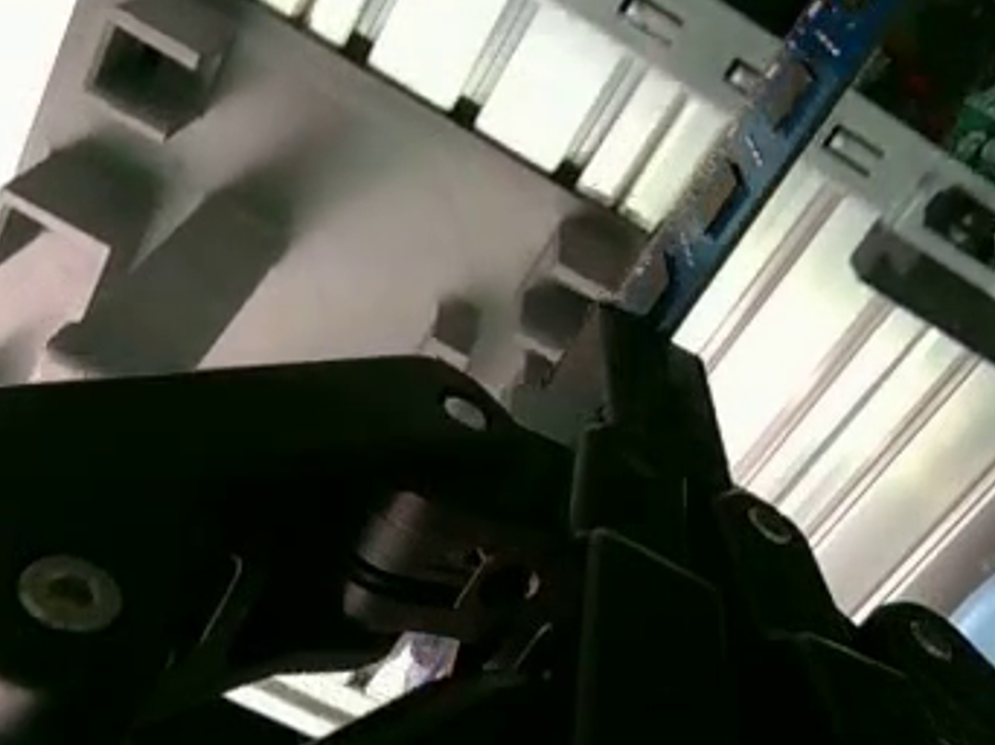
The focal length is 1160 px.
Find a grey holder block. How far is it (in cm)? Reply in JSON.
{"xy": [167, 39], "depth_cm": 33.0}
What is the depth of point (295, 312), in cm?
41.2
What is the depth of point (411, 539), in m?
0.111
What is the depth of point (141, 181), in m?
0.391
